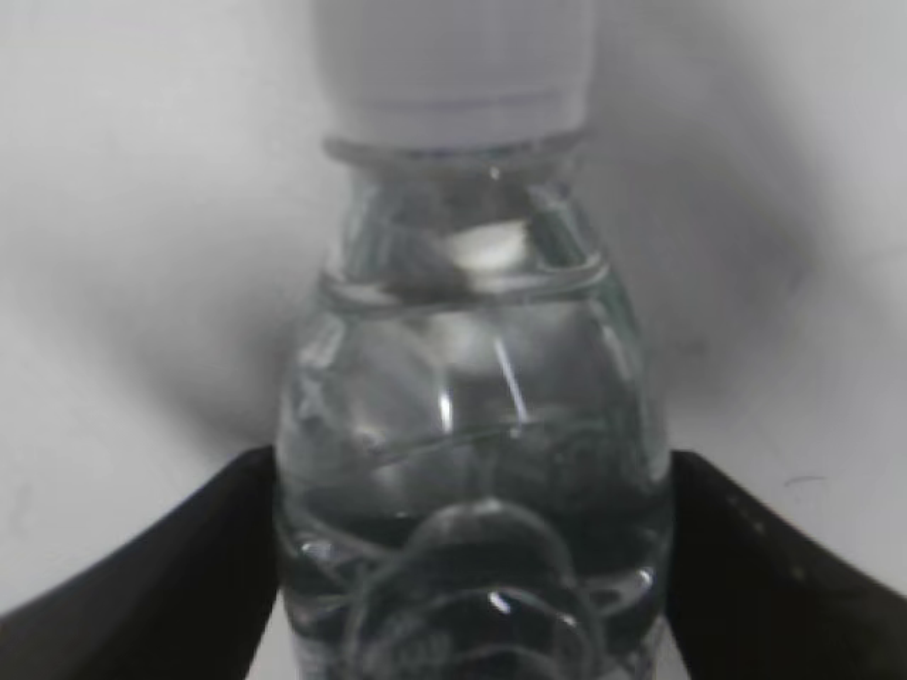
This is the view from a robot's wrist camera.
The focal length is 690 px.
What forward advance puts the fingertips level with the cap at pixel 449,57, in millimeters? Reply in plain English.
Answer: The forward offset of the cap at pixel 449,57 from the gripper's fingertips along the gripper's pointing direction is 17 millimeters.
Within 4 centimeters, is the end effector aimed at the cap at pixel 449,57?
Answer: no
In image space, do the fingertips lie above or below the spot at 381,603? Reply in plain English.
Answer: In the shot, the fingertips are above the spot at 381,603.
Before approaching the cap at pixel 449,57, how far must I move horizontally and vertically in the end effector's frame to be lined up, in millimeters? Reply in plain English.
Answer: The alignment correction needed for the cap at pixel 449,57 in the gripper's frame is 3 millimeters left and 71 millimeters up.
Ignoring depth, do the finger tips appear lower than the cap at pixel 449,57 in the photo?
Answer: Yes.
